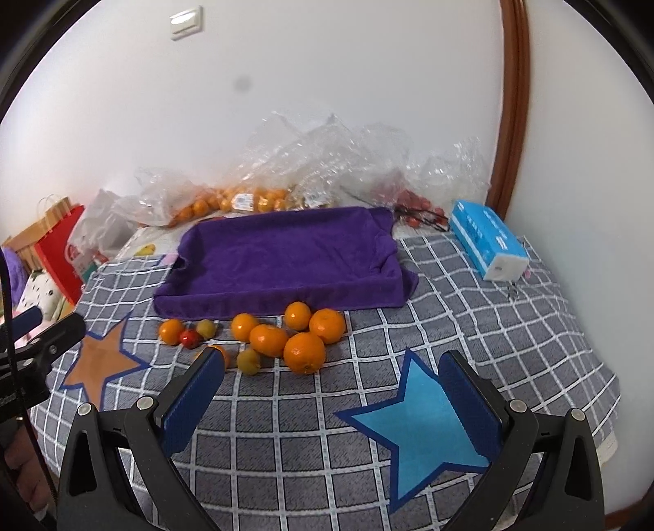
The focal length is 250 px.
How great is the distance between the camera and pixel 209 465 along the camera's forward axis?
165 mm

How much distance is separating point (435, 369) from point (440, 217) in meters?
0.34

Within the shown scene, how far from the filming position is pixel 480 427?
6.5 centimetres

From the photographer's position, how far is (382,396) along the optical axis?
225 mm

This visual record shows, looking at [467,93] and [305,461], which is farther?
[467,93]

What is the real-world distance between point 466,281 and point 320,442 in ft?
0.95

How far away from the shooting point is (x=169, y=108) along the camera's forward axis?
423 millimetres

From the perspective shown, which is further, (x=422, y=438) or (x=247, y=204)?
(x=247, y=204)

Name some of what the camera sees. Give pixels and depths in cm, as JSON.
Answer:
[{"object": "small red fruit", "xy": [189, 338], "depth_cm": 25.9}, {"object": "purple towel-lined tray", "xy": [282, 255], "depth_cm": 39.5}, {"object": "grey checked cloth", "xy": [286, 429], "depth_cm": 19.9}, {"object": "blue tissue pack", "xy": [489, 241], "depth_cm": 32.5}]

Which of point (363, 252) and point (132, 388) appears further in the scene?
point (363, 252)

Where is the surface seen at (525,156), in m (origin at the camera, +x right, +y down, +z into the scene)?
(0.487, -0.308, 0.439)

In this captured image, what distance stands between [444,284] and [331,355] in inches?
7.75

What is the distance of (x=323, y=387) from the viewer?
235 mm

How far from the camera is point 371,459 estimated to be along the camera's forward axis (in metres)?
0.18

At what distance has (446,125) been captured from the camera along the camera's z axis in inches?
19.08

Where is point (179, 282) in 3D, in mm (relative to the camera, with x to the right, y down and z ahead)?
(-228, 5, 328)

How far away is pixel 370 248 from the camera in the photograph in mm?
398

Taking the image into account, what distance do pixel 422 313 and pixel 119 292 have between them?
50.3 centimetres
